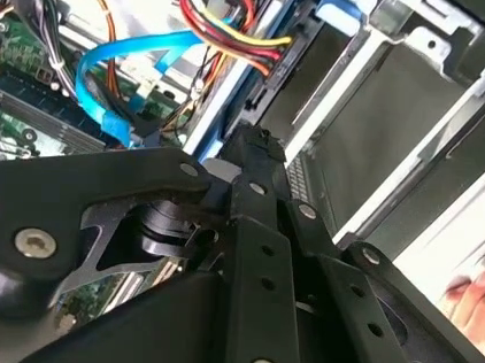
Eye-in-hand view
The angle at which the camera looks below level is 61 degrees.
